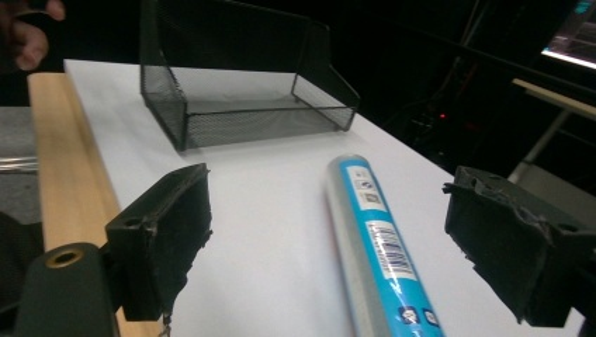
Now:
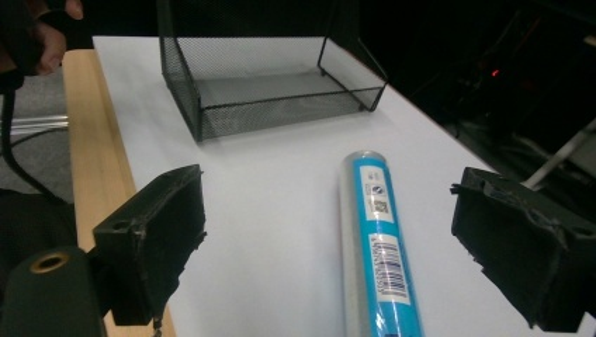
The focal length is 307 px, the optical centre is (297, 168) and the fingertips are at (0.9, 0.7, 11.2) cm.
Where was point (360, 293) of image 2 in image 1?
[365, 275]
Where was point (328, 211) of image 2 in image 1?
[316, 214]
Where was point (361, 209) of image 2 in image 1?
[354, 201]
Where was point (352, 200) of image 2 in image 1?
[342, 196]
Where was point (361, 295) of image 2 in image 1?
[367, 277]
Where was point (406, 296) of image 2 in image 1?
[412, 273]
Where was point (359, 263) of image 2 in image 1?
[359, 248]
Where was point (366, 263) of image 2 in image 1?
[367, 246]
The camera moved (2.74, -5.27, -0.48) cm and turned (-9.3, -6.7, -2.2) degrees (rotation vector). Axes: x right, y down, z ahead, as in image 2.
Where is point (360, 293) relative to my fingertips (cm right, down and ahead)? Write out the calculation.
In image 1: (365, 275)
Lens distortion: small
Without the rotation = (365, 275) rotated by (9.3, 6.7, 2.2) degrees = (397, 227)
Shift in y = 227 − 293 = -66 px
Pixels from centre = 227 − 168 = 59 px
Depth = (focal length × move down − pixels from centre × move ahead) / shift = (307 × (-5.27) − 59 × (-0.48)) / (-66) = (-1617.89 − (-28.32)) / (-66) = -1589.57 / (-66) = 24.1 cm
Right of the camera = (x − centre x) × depth / focal length = (360 − 297) × 24.1 / 307 = 4.9 cm
Down from the camera = (y − centre y) × depth / focal length = (293 − 168) × 24.1 / 307 = 9.8 cm
Offset = (right, down, depth) − fingertips = (4.9, 9.8, 24.1) − (0.9, 0.7, 11.2) = (4.0, 9.1, 12.9) cm
Between the fingers? no
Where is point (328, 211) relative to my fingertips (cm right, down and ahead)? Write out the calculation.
In image 1: (316, 214)
Lens distortion: small
Without the rotation = (316, 214) rotated by (9.3, 6.7, 2.2) degrees = (351, 165)
Shift in y = 165 − 211 = -46 px
Pixels from centre = 165 − 168 = -3 px
Depth = (focal length × move down − pixels from centre × move ahead) / shift = (307 × (-5.27) − (-3) × (-0.48)) / (-46) = (-1617.89 − 1.44) / (-46) = -1619.33 / (-46) = 35.2 cm
Right of the camera = (x − centre x) × depth / focal length = (328 − 297) × 35.2 / 307 = 3.6 cm
Down from the camera = (y − centre y) × depth / focal length = (211 − 168) × 35.2 / 307 = 4.9 cm
Offset = (right, down, depth) − fingertips = (3.6, 4.9, 35.2) − (0.9, 0.7, 11.2) = (2.7, 4.2, 24.0) cm
Between the fingers? no
